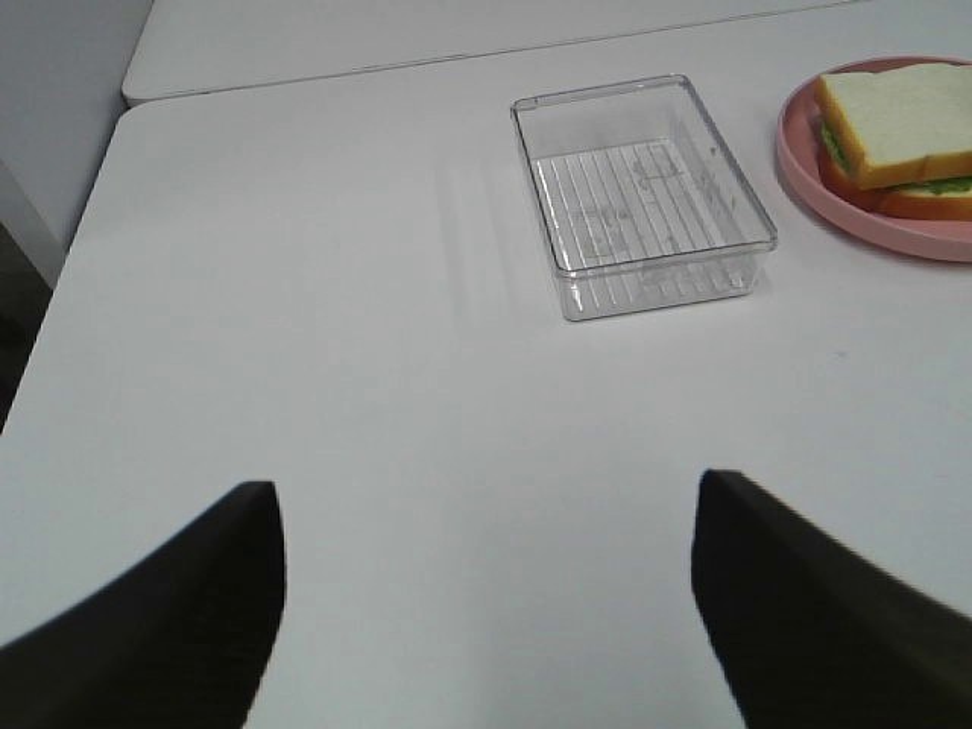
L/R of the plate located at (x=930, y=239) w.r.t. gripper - Right
